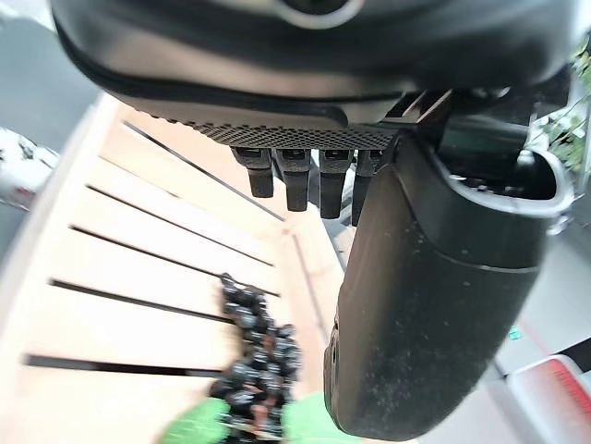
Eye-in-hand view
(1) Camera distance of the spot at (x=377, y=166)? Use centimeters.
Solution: 6.4
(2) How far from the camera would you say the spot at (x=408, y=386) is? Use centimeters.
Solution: 6.4
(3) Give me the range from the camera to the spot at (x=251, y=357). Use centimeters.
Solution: 31.7
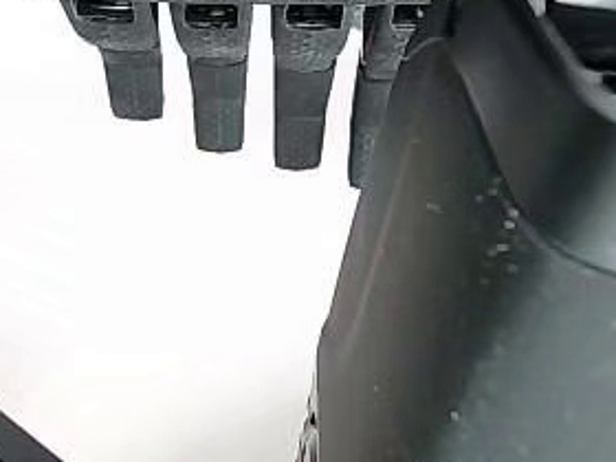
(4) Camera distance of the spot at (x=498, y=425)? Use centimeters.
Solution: 5.3
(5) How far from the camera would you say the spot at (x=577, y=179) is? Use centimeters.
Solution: 4.3
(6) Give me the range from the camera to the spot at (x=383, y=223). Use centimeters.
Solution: 6.0
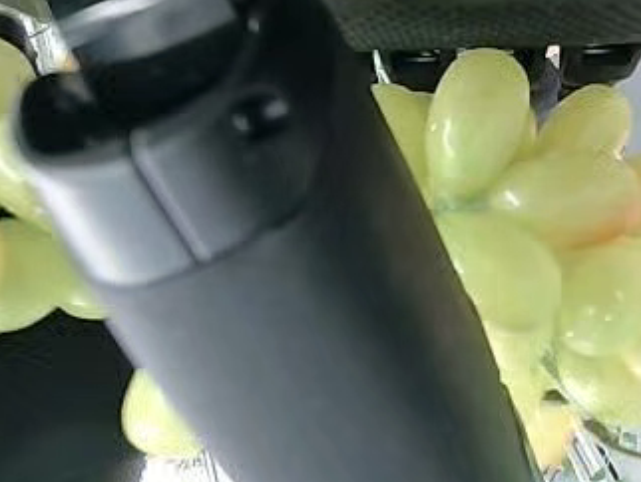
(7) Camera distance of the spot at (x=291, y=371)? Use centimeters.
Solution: 5.5
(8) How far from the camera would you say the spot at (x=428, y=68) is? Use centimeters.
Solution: 11.3
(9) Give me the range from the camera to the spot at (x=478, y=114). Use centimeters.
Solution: 9.8
